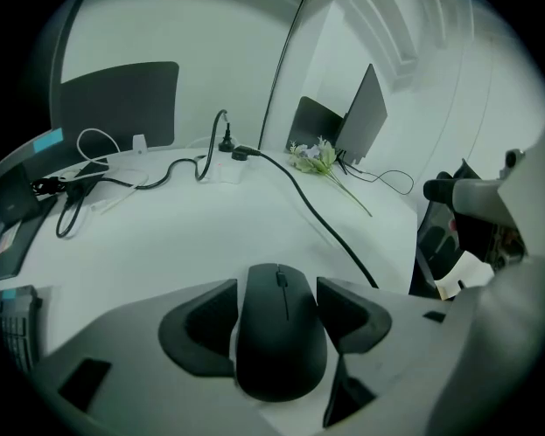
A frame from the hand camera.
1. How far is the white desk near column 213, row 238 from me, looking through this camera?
It's 0.15 m away.
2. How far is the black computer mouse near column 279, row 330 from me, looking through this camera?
It's 0.08 m away.
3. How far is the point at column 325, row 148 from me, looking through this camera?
It's 0.38 m away.
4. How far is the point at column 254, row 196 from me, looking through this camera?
It's 0.23 m away.
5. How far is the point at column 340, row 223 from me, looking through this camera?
It's 0.24 m away.
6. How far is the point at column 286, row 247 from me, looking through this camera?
It's 0.16 m away.
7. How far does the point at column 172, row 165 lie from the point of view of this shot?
It's about 0.24 m away.
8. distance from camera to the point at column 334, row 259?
The camera is 0.16 m from the point at column 334, row 259.
